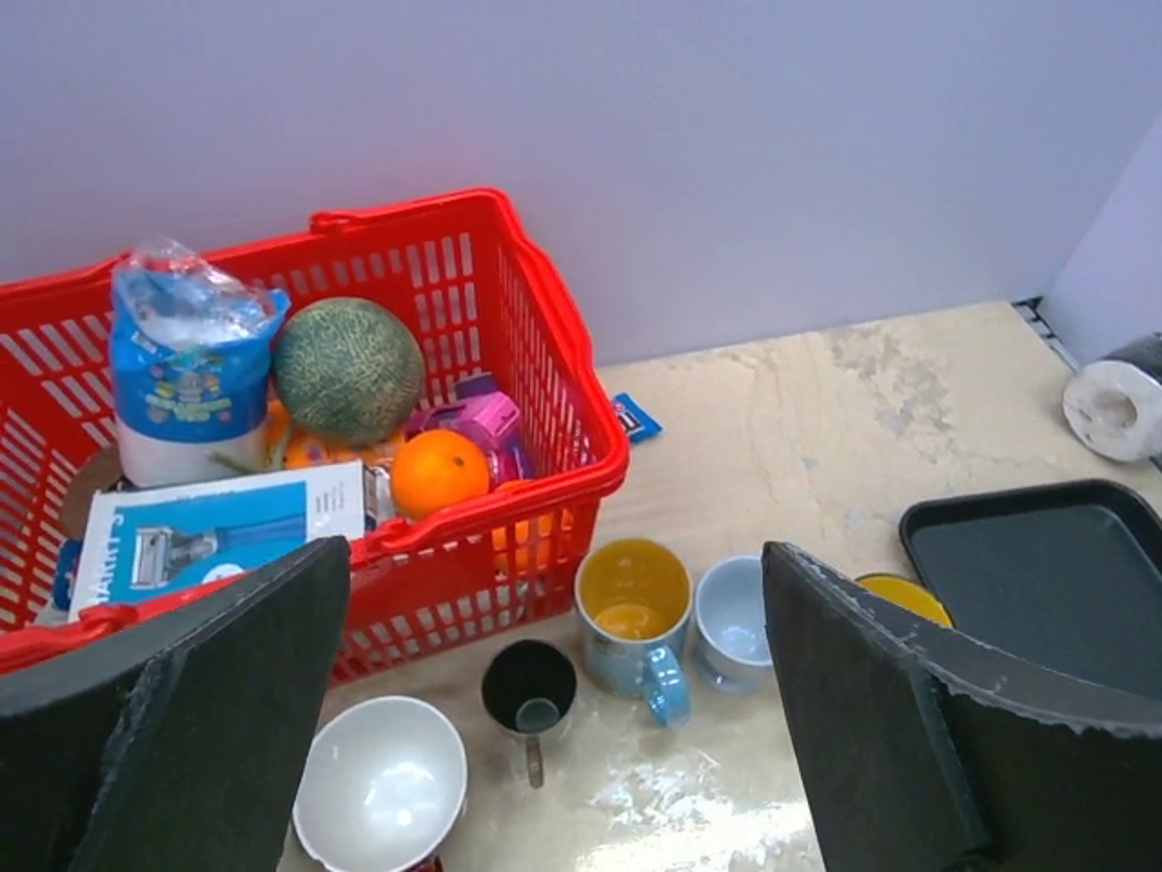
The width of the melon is 11 cm.
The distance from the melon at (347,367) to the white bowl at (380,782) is 31 cm.
